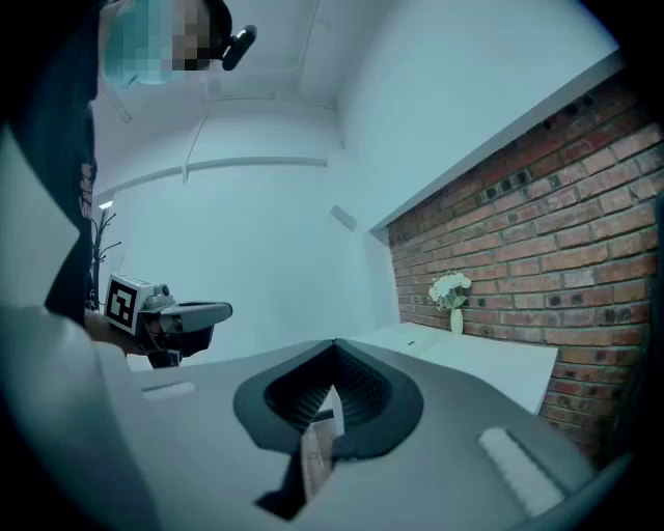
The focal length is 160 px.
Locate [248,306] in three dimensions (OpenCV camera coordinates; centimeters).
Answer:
(-54.5, 27.5, 91.0)

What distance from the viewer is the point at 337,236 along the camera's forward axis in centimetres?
116.6

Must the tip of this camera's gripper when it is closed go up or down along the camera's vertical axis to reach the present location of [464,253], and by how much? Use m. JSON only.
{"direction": "up", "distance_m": 0.096}

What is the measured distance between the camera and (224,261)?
3.003 ft

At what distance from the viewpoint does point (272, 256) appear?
1008 millimetres

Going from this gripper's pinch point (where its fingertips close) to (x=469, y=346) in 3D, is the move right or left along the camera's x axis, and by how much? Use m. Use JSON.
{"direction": "right", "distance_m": 0.518}

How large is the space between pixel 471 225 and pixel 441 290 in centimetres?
29.9

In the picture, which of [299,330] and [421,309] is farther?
[299,330]

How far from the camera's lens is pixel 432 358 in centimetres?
45.3

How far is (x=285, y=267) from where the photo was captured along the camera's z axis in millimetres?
1020

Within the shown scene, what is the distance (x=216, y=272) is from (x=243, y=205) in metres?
0.508

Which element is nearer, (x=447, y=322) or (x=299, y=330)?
(x=447, y=322)

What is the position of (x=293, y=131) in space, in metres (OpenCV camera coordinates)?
(-0.381, -1.248, 1.185)

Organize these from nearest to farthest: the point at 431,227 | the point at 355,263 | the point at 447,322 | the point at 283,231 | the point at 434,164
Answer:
the point at 434,164
the point at 447,322
the point at 431,227
the point at 283,231
the point at 355,263

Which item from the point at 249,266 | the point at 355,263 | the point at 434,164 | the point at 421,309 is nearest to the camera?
the point at 434,164

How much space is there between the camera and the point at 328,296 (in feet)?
3.486

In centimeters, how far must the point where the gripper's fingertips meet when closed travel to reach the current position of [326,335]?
100.1

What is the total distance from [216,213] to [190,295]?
0.600m

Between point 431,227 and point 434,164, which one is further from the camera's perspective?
point 431,227

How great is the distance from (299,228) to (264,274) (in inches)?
15.88

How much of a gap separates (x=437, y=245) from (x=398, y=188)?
1.136 feet

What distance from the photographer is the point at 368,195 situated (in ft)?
3.277

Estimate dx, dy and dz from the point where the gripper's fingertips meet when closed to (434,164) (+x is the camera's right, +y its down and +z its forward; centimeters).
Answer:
(40.1, -44.2, 38.2)

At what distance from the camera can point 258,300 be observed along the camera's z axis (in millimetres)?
935

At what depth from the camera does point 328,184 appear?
115.3 centimetres

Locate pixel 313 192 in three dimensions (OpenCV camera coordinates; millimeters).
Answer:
(-158, -572, 1180)

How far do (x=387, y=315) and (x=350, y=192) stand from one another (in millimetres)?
926
